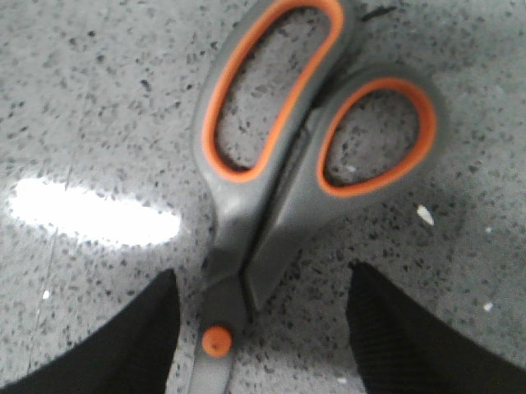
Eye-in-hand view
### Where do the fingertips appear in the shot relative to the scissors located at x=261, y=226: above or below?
below

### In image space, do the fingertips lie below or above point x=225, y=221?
below

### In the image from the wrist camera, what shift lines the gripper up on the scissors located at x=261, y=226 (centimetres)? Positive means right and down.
-0.2, -1.1

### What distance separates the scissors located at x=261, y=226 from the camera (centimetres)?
13.6

